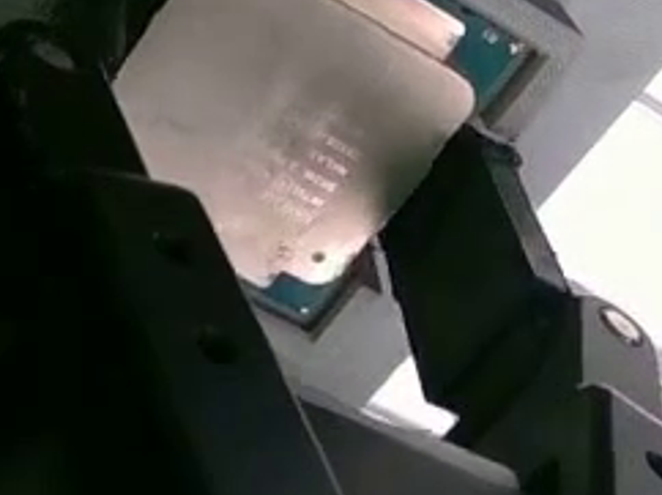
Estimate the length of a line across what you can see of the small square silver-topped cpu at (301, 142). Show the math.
Physical size ≈ 4.2 cm
Endpoints: (142, 36), (397, 206)
Apparent size = sqrt((397 - 142)^2 + (206 - 36)^2) = 306 px
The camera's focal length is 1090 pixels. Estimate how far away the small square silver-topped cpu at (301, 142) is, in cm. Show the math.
Depth = focal length * physical size / apparent size = 1090 * 4.2 / 306 = 15.0 cm
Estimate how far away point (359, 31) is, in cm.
13.7
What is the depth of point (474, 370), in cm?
12.3
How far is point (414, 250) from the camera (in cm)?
14.4
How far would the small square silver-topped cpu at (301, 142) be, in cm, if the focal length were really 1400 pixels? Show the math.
Depth = focal length * physical size / apparent size = 1400 * 4.2 / 306 = 19.2 cm
